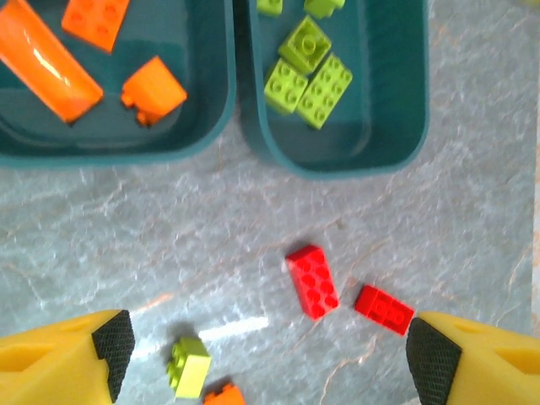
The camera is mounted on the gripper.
Query: Width of the red lego at pixel column 308, row 266 greater than 9 cm? (Y/N)
Result: N
Query: Figure out the length of the red lego at pixel column 308, row 266. In centimeters, please. Just the number.
Result: 6.7
Query: Tell me the distance from the viewpoint to the green brick at pixel column 332, row 79. In centimeters, please. Just the number.
Result: 30.7
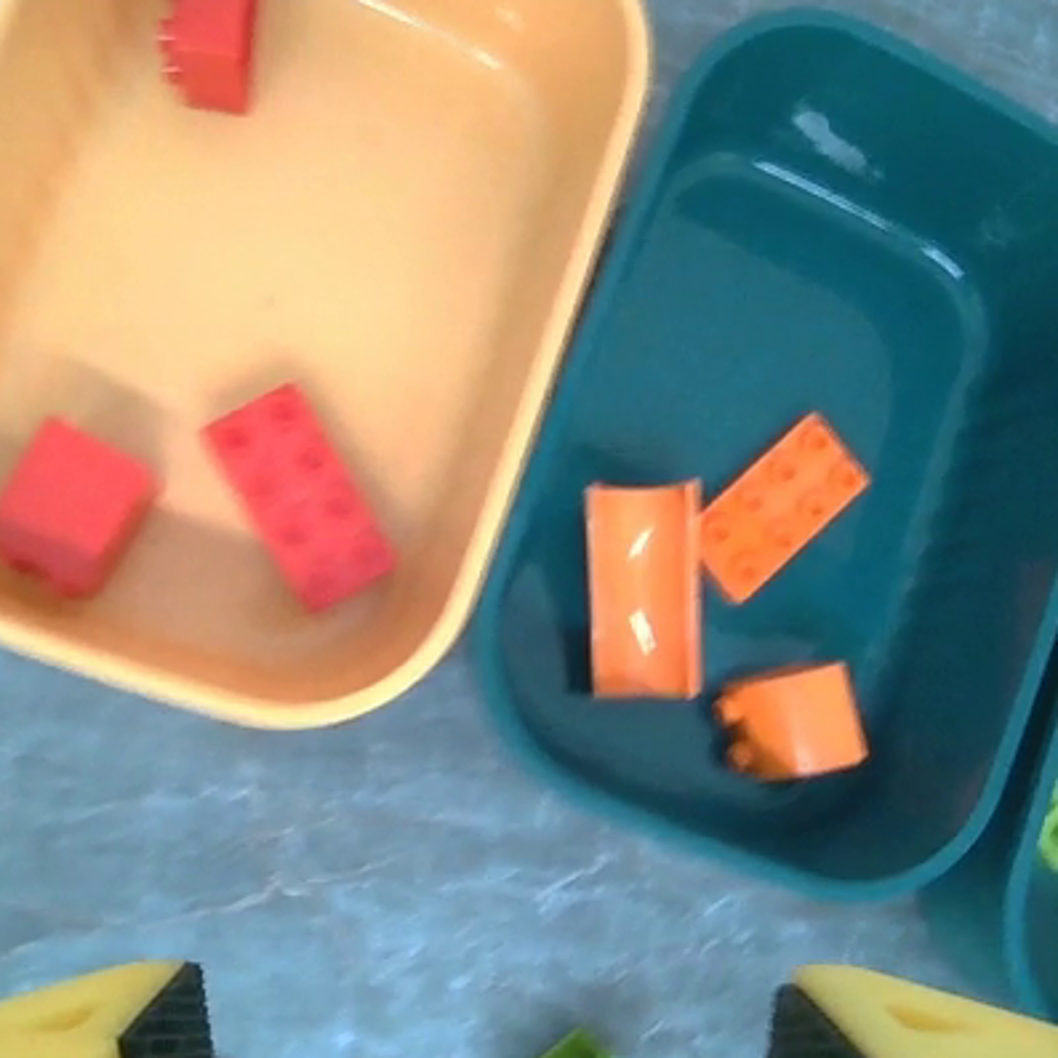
Query: Width of the orange curved lego at pixel column 643, row 529 greater than 2 cm? (Y/N)
Result: Y
Query: Figure out the length of the orange curved lego at pixel column 643, row 529. In centimeters, please. Just the number.
Result: 6.5
Query: Tell me the distance from the viewpoint to the orange curved lego at pixel column 643, row 529. In centimeters, please. Just the number.
Result: 31.9
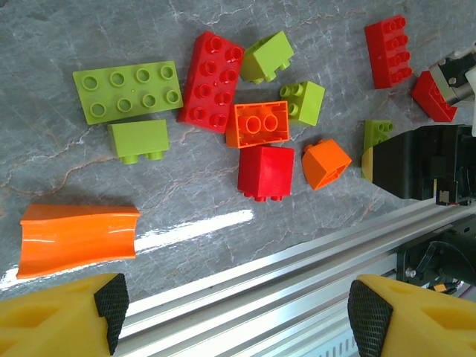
Query: Width of the green brick at pixel column 114, row 93 greater than 2 cm? (Y/N)
Result: Y
Query: Figure out the length of the green brick at pixel column 114, row 93. In centimeters, please. Just the number.
Result: 6.2
Query: Tell me the distance from the viewpoint to the orange curved lego at pixel column 65, row 237. In centimeters, please. Just the number.
Result: 16.8
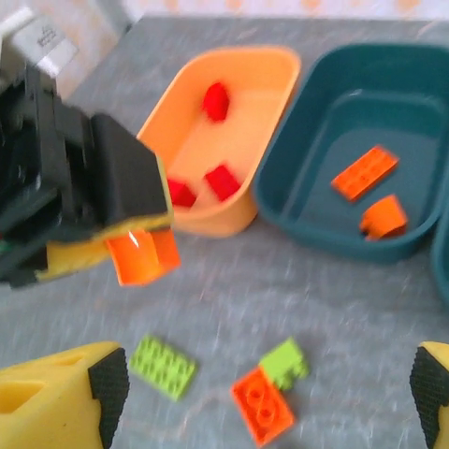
Query: Figure out the length of the orange lego at pixel column 372, row 167. In centimeters, please. Just the number.
Result: 6.6
Query: Tell me the distance from the viewpoint to the orange lego at pixel column 372, row 167. In centimeters, please. Just the number.
Result: 37.6
